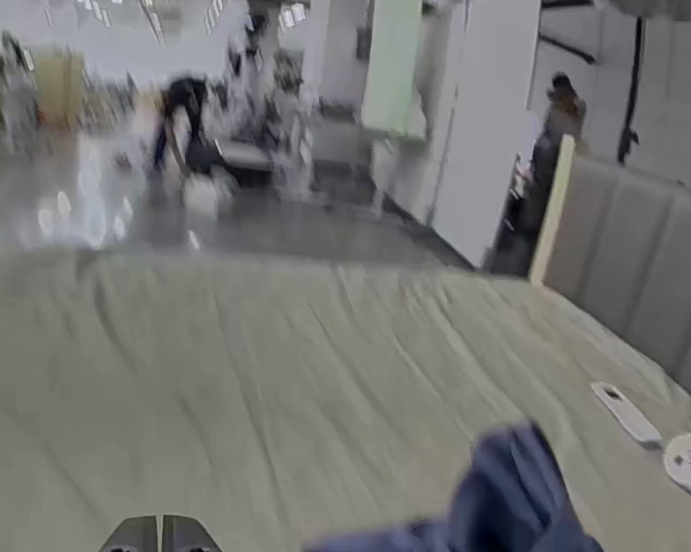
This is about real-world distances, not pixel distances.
The estimated distance from point (532, 22) to point (483, 132) is 0.78 metres.
The distance from the camera to point (483, 132) is 3.12 metres.
For point (47, 58) versus point (471, 146), the deeper object is point (47, 58).
The distance from the camera to point (203, 219) is 3.04 metres.
The photo places point (48, 393) at a depth of 0.44 metres.
